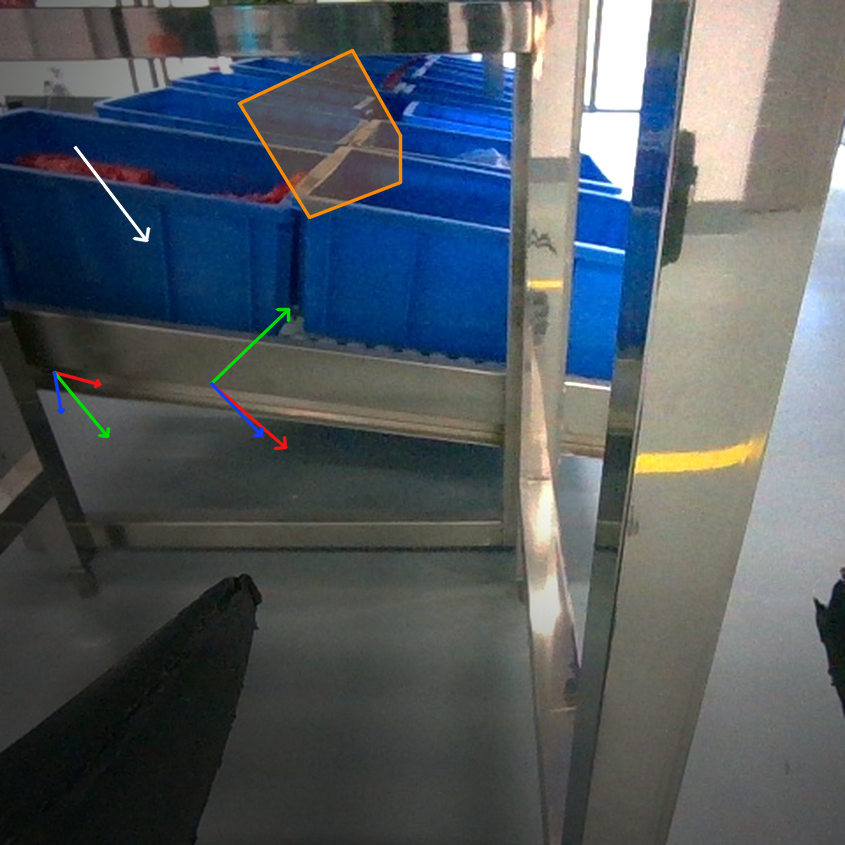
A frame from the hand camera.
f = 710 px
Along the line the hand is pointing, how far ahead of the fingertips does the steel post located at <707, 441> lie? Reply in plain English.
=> Ignoring sideways offset, the steel post located at <707, 441> is ahead of the fingertips along the gripper's pointing direction by 10.0 centimeters.
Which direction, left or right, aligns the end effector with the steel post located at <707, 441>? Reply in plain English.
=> The steel post located at <707, 441> lies to the gripper's right.
